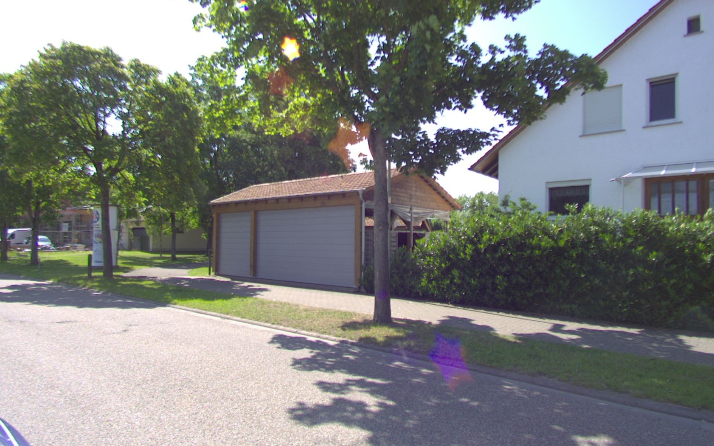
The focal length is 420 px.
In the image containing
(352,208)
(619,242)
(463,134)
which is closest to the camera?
(463,134)

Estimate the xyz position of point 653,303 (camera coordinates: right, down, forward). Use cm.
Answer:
(550, 146, 796)

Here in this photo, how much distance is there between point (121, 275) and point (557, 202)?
61.4ft

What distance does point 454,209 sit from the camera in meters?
18.0

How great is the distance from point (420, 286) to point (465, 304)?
1205 mm

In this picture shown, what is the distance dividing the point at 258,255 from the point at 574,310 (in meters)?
11.5

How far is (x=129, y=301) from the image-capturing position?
1154 centimetres

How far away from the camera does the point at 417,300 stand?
37.5 feet

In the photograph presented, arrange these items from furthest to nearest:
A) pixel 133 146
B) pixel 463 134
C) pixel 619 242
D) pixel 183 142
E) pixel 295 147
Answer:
pixel 295 147 → pixel 183 142 → pixel 133 146 → pixel 619 242 → pixel 463 134

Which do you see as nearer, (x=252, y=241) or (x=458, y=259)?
(x=458, y=259)

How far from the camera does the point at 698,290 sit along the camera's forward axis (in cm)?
767

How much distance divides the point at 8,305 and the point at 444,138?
10.7m

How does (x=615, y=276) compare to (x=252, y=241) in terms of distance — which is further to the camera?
(x=252, y=241)

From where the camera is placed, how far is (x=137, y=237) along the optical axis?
152 ft

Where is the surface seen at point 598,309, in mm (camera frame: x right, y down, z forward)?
(4848, 1696, 8589)

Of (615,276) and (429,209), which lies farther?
(429,209)

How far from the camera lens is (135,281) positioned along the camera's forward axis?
1629 centimetres

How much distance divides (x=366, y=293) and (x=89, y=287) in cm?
951

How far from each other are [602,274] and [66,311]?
37.6ft

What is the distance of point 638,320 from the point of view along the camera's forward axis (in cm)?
809

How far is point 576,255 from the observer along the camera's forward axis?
8849mm

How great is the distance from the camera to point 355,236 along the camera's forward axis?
1333 cm

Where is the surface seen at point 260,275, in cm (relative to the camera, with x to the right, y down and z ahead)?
(-378, 201, 1653)
